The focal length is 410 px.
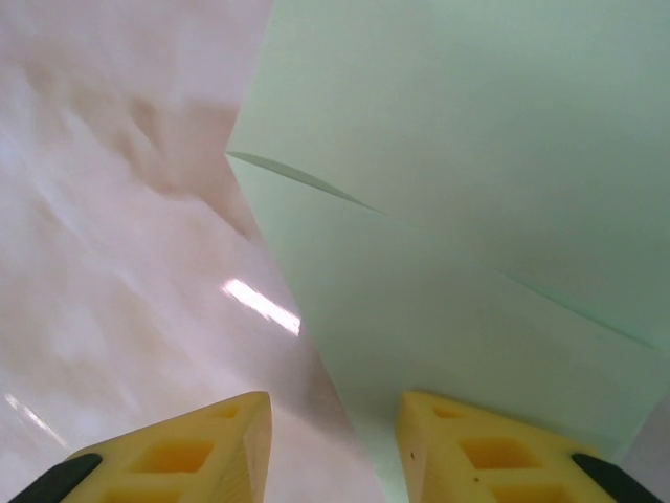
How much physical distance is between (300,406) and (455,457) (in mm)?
47

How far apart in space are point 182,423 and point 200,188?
0.053 metres

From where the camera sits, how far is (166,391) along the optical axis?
11.5 centimetres

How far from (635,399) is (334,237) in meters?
0.065

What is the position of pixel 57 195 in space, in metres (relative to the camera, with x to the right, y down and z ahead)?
(-0.079, -0.017, 0.116)

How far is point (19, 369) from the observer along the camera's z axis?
0.136m

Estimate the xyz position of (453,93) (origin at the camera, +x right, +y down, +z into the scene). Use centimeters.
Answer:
(2.2, -3.0, 7.5)

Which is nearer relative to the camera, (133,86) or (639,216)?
(639,216)

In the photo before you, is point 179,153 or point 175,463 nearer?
point 175,463

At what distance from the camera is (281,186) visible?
0.300 feet

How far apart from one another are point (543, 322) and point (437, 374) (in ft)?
0.078

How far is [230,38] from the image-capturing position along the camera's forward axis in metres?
0.089

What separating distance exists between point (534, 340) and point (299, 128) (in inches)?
2.51

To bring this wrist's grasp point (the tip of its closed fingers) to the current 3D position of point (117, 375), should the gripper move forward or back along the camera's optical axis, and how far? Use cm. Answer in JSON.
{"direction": "forward", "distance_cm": 2.7}

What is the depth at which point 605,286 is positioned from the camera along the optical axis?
7.4 centimetres

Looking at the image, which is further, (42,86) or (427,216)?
(42,86)

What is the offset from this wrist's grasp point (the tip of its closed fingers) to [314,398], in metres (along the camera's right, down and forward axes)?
(-0.006, -0.001, 0.006)

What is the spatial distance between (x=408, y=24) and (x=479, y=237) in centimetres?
4.2

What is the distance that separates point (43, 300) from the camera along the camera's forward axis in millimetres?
126

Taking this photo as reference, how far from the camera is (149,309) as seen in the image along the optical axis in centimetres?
11.2

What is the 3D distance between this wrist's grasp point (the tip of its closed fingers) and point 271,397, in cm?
1.9

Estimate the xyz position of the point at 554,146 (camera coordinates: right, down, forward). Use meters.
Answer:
(0.038, -0.019, 0.072)

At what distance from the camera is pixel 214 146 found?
0.314 ft

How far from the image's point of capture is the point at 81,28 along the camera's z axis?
10.1 cm

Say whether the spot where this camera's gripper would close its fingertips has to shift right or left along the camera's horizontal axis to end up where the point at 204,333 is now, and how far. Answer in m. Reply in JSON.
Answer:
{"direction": "left", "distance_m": 0.035}
